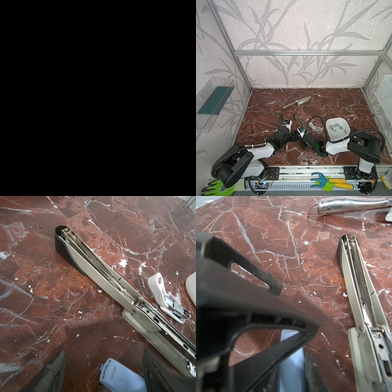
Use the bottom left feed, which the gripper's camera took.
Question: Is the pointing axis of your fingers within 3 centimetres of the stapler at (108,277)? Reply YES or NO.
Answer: NO

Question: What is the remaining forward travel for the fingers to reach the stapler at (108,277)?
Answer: 7.9 centimetres

